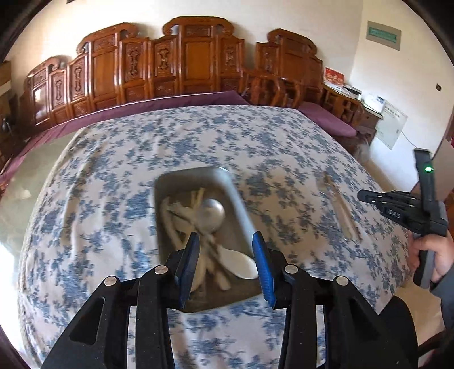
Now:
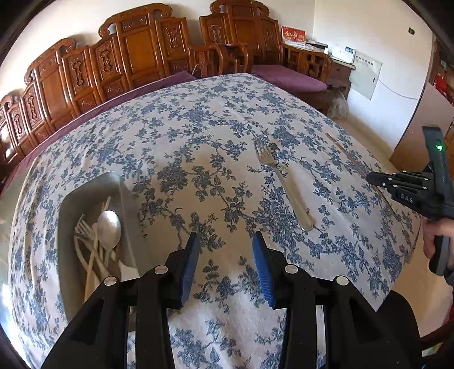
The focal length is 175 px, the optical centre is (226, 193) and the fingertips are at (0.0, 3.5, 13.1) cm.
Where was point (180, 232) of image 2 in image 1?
[270, 228]
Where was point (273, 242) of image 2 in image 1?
[329, 244]
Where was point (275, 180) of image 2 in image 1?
[328, 204]
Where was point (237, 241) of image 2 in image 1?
[308, 239]
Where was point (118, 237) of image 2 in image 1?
[221, 223]
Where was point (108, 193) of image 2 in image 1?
[205, 184]
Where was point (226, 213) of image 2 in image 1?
[300, 220]
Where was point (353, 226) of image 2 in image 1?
[373, 244]
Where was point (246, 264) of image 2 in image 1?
[314, 255]
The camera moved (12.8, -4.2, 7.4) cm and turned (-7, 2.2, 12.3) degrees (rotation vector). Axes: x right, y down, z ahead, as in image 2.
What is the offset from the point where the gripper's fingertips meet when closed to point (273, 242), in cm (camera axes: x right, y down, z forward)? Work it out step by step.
In image 1: (329, 244)
Lens distortion: too large to triangulate
Depth by eye ≈ 20.6 cm
Right of the camera ≈ 5.9 cm
Down from the camera ≈ 6.2 cm
Offset = (right, down, depth) − fingertips = (5.9, 6.2, 20.6) − (0.0, 3.5, 13.1) = (5.9, 2.7, 7.5) cm
Is that point where the fingertips would close? no
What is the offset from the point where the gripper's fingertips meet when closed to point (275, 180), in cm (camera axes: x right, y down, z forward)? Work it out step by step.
In image 1: (328, 204)
Lens distortion: too large to triangulate
Depth by eye ≈ 26.4 cm
Right of the camera ≈ 7.6 cm
Down from the camera ≈ -1.9 cm
Offset = (right, down, depth) − fingertips = (7.6, -1.9, 26.4) − (0.0, 3.5, 13.1) = (7.6, -5.4, 13.3) cm
Is that point where the fingertips would close? no
